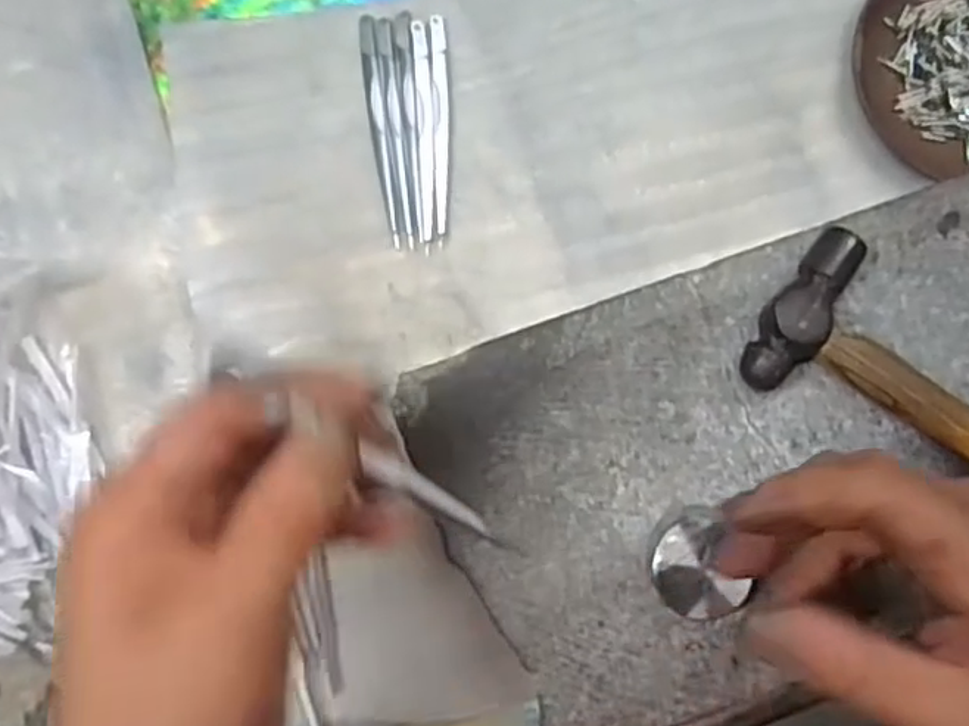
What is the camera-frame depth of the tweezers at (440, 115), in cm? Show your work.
Edge pixels: (439, 15), (445, 238)
Actual span across the line of sight ≈ 10.3 cm
Span in the image = √((445 − 439)² + (238 − 15)²) = 223 px
Focal length ≈ 830 px
Depth = focal length × actual span ÷ span in the image = 830 × 10.3 ÷ 223 = 38.3 cm
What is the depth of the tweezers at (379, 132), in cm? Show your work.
Edge pixels: (369, 15), (397, 247)
Actual span across the line of sight ≈ 10.8 cm
Span in the image = √((397 − 369)² + (247 − 15)²) = 234 px
Depth = focal length × actual span ÷ span in the image = 830 × 10.8 ÷ 234 = 38.3 cm
